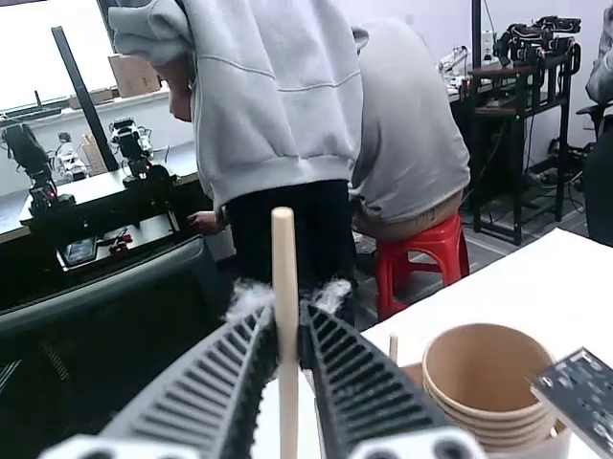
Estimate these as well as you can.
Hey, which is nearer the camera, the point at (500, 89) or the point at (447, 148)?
the point at (447, 148)
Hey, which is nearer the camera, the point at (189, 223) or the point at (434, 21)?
the point at (189, 223)
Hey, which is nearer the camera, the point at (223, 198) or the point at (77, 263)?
the point at (223, 198)
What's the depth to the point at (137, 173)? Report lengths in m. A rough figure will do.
Estimated at 1.08m.
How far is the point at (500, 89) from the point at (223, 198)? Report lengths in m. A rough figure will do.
I get 1.59m.
